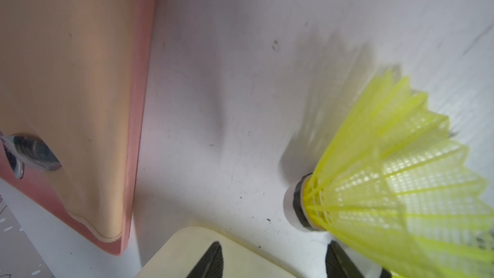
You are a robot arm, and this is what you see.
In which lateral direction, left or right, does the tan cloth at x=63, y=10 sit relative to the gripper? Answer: left
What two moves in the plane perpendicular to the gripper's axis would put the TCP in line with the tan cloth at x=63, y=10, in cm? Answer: left 11.5, up 10.0
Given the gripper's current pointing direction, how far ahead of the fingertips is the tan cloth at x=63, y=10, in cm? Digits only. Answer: 6.1
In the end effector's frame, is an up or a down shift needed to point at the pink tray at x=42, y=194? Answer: down
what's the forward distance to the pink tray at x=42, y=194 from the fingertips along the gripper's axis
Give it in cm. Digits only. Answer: 12.4
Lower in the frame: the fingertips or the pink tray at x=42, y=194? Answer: the fingertips
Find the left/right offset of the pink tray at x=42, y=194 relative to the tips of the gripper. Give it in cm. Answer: left 28.7
